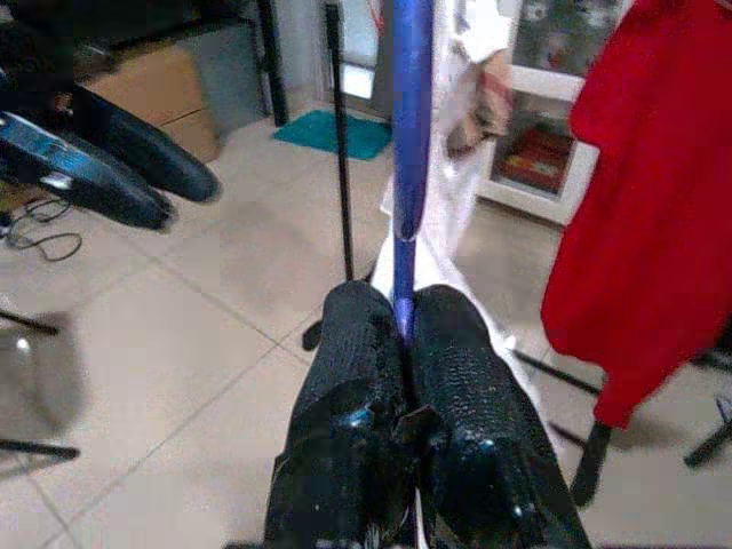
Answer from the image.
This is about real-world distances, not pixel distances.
The distance of the spot at pixel (398,279) from the spot at pixel (257,361) is about 1.055 meters.
Checking the spot at pixel (633,531) against the spot at pixel (398,279), the farther from the camera turns out to be the spot at pixel (633,531).
Measured from the camera, the spot at pixel (716,192) is 0.555 meters away.
The estimated depth of the spot at pixel (469,46) from the camera is 0.592 meters.
The image puts the spot at pixel (663,18) at a depth of 0.596 meters.
Relative to the camera, the spot at pixel (257,361) sits at a depth of 1.086 meters.
The camera sees the spot at pixel (251,386) at a depth of 1.040 meters.
